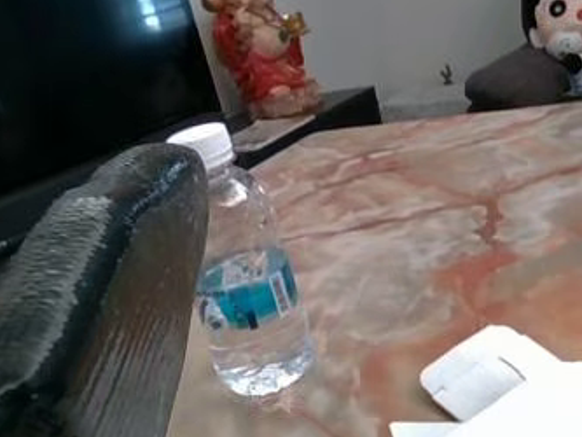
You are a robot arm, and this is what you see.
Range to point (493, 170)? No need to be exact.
about 0.59 metres
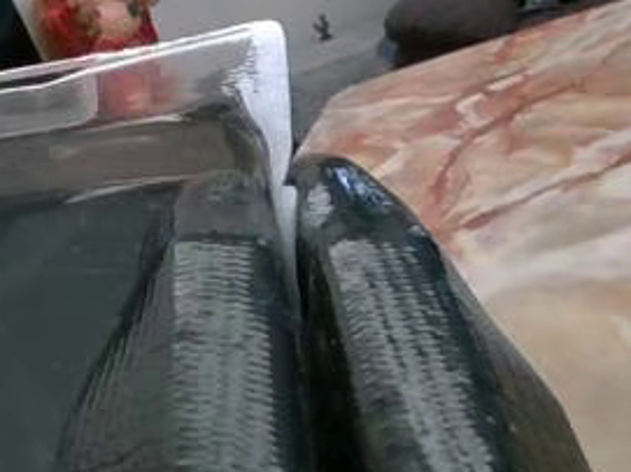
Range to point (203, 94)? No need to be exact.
about 0.10 metres
